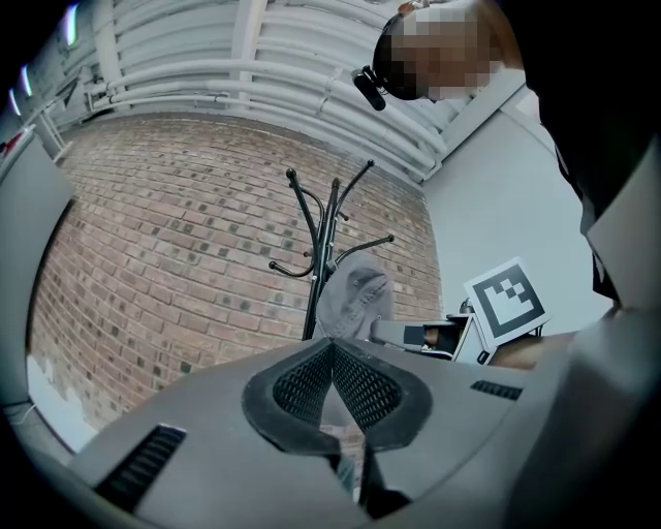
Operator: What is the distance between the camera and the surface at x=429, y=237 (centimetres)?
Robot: 112.5 cm
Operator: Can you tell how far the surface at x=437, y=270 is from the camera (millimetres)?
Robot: 1029 mm
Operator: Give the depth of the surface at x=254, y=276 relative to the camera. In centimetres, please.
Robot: 58.4 cm
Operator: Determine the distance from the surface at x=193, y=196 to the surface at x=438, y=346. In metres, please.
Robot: 0.976 m
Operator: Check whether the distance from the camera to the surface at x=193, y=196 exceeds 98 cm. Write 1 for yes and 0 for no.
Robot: 0
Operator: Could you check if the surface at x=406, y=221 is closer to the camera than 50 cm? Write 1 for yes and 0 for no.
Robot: 0
